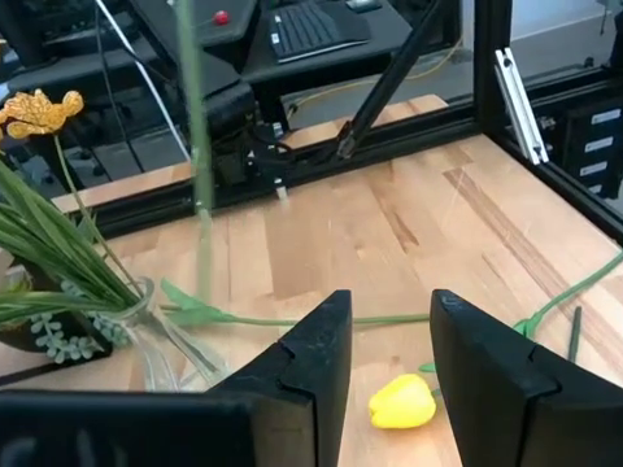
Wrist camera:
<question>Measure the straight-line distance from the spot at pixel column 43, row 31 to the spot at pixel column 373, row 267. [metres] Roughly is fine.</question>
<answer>about 0.84 metres</answer>
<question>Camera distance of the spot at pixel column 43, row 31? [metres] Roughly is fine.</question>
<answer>about 0.85 metres</answer>
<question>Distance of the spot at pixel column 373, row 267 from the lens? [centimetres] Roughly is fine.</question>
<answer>about 43 centimetres</answer>
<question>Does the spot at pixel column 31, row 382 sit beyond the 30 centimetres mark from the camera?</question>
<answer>yes</answer>
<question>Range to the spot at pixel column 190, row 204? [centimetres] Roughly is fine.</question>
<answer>about 58 centimetres</answer>
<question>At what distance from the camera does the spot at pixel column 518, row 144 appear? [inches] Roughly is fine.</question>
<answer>about 21 inches</answer>
